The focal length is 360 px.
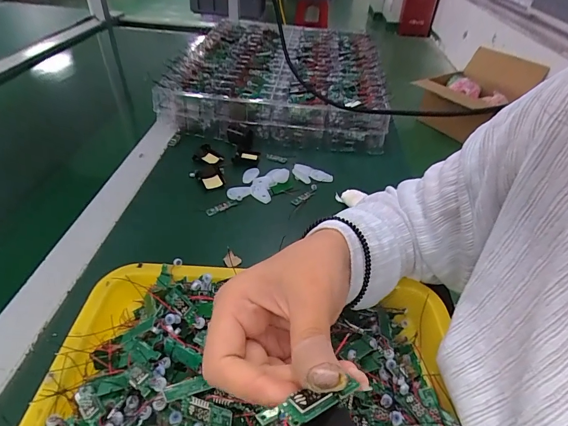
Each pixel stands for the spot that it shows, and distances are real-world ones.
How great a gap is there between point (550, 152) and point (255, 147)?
0.442 m

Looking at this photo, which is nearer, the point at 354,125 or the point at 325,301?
the point at 325,301

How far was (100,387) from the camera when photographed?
10.14 inches

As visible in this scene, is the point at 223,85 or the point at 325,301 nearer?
the point at 325,301

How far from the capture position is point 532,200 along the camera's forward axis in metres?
0.230

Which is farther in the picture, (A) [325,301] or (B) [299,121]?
(B) [299,121]

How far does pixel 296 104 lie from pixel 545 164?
0.430 m

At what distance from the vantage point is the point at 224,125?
0.609 metres

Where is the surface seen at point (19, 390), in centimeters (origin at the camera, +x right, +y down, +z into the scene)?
(-19.1, 12.8, 25.6)

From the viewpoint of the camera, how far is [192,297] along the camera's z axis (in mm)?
286

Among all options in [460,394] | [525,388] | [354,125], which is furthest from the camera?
[354,125]

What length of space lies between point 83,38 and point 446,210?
1258 mm

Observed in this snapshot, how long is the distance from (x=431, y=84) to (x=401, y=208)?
7.200ft

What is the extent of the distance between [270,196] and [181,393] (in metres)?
0.315

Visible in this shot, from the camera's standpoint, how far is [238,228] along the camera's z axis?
1.538 ft

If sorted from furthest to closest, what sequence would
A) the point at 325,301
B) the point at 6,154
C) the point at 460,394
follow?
the point at 6,154
the point at 460,394
the point at 325,301

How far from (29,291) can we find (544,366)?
0.442 m

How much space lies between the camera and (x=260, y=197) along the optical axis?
50.1 centimetres

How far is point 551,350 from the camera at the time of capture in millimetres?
199

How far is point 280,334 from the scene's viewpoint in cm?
19.5

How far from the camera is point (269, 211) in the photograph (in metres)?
0.488

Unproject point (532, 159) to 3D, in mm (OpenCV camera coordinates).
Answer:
(159, -35, 228)

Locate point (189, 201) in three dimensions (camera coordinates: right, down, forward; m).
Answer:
(-0.127, -0.015, 0.479)
